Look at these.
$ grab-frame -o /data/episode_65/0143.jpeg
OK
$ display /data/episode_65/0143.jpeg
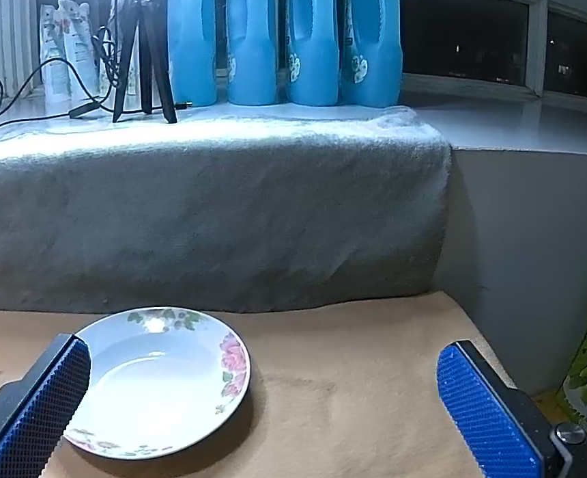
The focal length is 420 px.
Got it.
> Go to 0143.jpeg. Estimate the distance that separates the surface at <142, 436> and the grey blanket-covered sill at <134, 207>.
21.1 centimetres
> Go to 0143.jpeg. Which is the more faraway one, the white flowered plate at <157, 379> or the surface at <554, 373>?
the surface at <554, 373>
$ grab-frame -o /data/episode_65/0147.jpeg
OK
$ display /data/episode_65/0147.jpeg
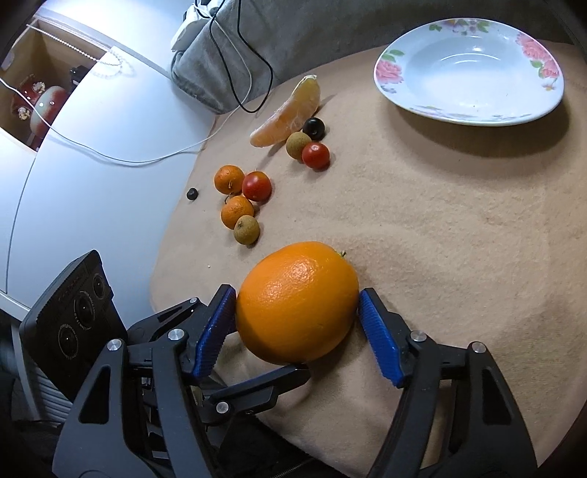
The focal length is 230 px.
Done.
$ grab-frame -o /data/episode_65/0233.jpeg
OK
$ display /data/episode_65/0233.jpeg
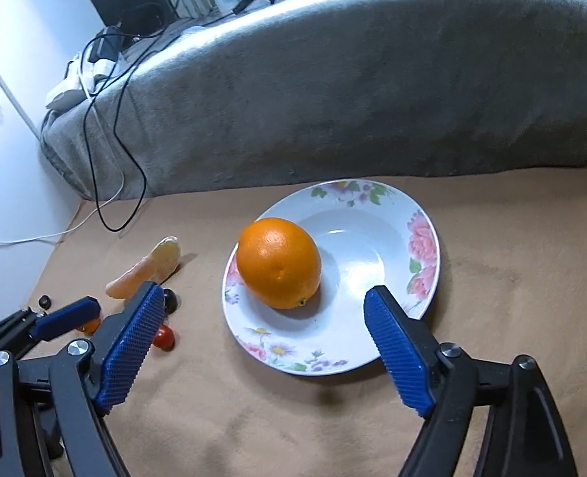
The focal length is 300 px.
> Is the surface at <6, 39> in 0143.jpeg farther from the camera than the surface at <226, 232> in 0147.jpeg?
yes
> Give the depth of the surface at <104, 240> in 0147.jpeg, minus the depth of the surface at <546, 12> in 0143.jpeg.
-70.8 centimetres
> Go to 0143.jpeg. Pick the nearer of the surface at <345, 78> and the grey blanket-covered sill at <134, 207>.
the grey blanket-covered sill at <134, 207>
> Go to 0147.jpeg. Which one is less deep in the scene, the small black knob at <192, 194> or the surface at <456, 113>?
the surface at <456, 113>
